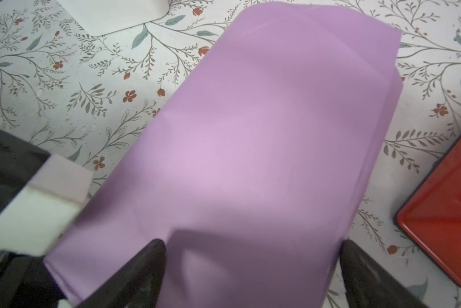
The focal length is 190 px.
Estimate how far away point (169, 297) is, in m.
0.09
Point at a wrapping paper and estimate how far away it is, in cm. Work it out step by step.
Location: (240, 179)
Endpoints: (145, 130), (356, 210)
Span in the image = sqrt((356 - 145)^2 + (210 - 130)^2) = 226 px
Physical span: about 12.7 cm
Depth = focal length * physical span / span in the image = 190 * 12.7 / 226 = 10.7 cm
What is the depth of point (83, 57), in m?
0.26
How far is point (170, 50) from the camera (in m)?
0.25
